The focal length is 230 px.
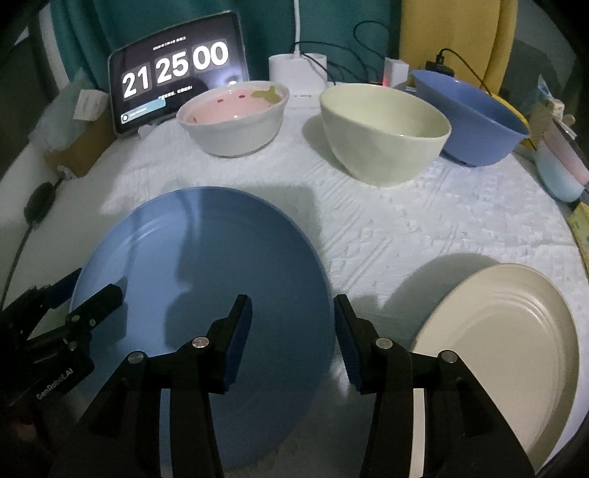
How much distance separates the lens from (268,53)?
1.005 ft

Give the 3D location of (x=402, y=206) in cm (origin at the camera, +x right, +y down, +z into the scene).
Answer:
(9.5, -2.9, 17.6)

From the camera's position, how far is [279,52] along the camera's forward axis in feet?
0.977

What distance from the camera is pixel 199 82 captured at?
275mm

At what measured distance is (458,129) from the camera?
0.161 metres

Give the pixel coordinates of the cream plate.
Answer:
(493, 349)

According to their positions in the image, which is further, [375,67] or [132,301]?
[375,67]

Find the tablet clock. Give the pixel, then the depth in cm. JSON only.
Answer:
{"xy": [173, 90], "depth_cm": 26.9}

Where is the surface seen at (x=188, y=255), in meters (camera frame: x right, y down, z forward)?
(-0.076, 0.011, 0.155)

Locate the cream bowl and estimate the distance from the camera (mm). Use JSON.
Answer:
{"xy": [385, 134], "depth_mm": 129}

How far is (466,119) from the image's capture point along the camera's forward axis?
142 millimetres

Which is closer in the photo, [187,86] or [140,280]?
[140,280]

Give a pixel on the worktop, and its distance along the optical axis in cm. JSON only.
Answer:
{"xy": [405, 228], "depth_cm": 16.4}

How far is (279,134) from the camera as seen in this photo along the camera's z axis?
0.806 ft

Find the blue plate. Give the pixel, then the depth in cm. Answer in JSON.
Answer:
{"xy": [206, 272], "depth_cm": 14.8}

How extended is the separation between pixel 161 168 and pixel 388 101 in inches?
10.51

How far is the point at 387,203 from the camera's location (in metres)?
0.179

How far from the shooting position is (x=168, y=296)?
139 millimetres

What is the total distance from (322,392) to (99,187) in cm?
34.5

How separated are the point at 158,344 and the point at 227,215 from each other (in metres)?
0.107

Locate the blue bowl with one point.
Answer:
(475, 121)

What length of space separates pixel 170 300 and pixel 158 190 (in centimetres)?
12.9
